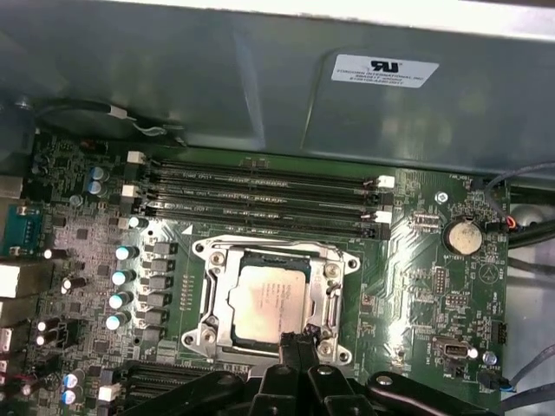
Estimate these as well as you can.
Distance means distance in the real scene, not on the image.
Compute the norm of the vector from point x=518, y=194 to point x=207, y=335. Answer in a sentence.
I'd say 22.5 cm.
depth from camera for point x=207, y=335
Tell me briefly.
20.6 cm.
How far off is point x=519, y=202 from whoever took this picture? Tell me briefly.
Roughly 23.3 cm.
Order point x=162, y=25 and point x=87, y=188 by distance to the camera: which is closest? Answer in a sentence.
The closer one is point x=162, y=25.
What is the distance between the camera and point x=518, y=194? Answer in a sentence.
I'd estimate 23.2 cm.
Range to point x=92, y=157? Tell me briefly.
Somewhere near 22.2 cm.
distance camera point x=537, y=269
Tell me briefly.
About 22.9 cm.
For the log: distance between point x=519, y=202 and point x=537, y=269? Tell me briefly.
Approximately 4.6 cm.
